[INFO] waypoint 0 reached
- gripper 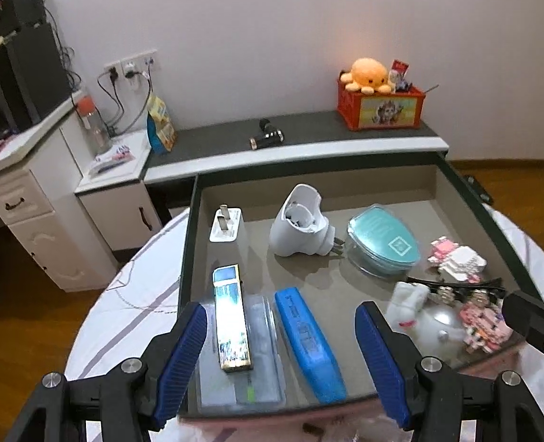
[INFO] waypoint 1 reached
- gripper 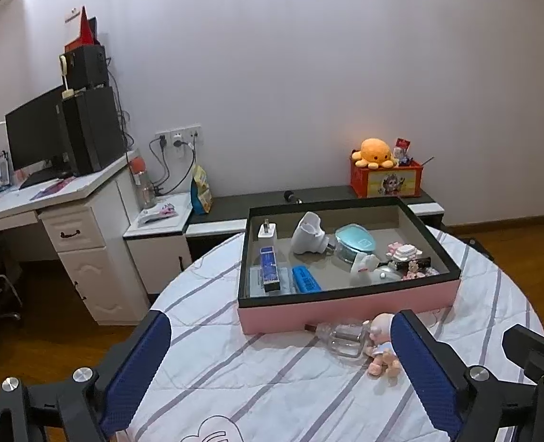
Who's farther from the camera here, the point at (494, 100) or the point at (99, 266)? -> the point at (494, 100)
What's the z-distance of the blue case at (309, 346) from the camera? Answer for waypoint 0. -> 19.9 centimeters
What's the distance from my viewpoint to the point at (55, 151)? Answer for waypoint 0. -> 82.9 centimeters
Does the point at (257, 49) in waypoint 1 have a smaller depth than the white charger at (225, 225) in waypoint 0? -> no
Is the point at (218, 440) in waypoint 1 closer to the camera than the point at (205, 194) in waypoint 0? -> yes
